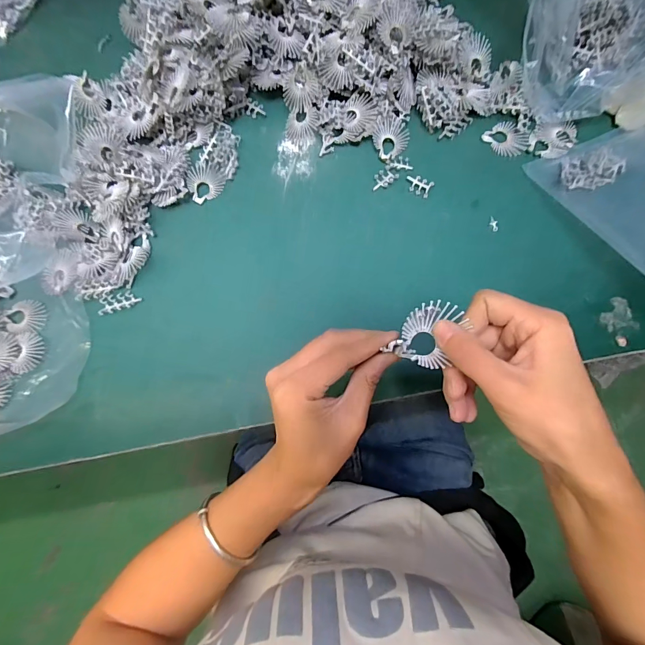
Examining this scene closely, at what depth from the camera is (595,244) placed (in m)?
0.354

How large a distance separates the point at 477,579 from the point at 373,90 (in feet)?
1.562

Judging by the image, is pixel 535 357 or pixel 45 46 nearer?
pixel 535 357

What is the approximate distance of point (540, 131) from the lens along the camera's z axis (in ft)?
1.286

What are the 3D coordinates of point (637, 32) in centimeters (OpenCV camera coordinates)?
(32.5, -29.9, 38.0)

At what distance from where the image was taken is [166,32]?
38.8 centimetres

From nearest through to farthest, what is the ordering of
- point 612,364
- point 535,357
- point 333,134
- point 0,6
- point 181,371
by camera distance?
1. point 535,357
2. point 181,371
3. point 333,134
4. point 0,6
5. point 612,364

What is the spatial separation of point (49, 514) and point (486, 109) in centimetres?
137.0

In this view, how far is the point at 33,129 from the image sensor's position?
0.404 metres

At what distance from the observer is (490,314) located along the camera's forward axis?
0.702 ft

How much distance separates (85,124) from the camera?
404 millimetres

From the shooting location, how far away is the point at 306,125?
40.2 cm

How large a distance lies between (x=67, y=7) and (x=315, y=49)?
36.6 cm

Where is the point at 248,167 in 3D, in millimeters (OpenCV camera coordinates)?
(-82, -172, 407)

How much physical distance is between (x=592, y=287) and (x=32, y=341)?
0.555 meters

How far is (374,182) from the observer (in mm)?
393

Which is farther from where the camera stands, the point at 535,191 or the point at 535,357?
the point at 535,191

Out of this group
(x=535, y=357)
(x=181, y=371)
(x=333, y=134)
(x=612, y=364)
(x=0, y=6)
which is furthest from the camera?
(x=612, y=364)

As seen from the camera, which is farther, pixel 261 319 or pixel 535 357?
pixel 261 319

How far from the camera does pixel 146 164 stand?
37.8cm

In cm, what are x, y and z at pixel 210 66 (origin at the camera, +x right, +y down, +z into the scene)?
(-11.8, -27.0, 38.8)

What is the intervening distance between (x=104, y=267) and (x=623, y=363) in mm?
1188

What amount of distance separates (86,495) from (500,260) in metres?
1.226
